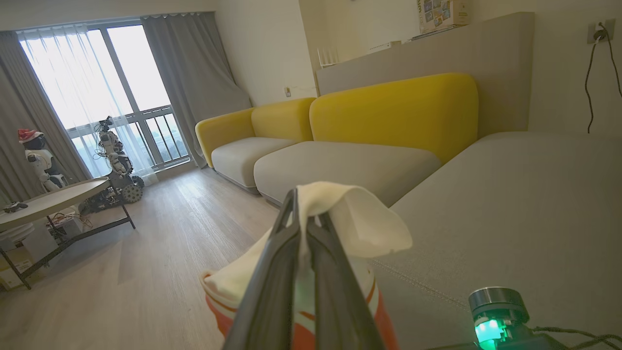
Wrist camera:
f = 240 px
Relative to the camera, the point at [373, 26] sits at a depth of 1.989 m.
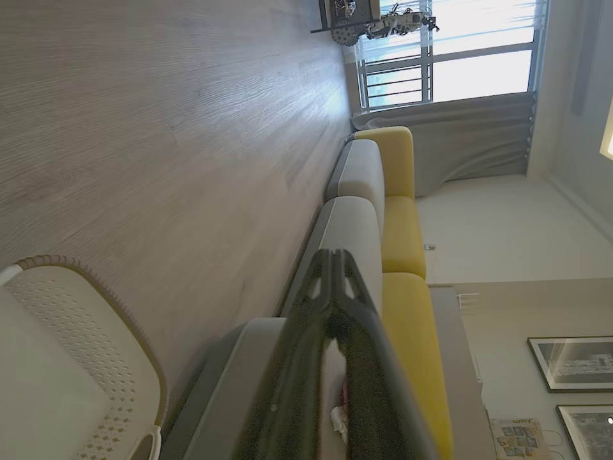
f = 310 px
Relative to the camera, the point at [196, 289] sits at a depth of 0.805 m.
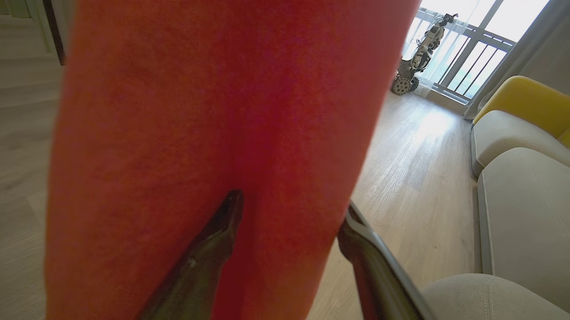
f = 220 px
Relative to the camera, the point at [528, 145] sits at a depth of 1.261 m.
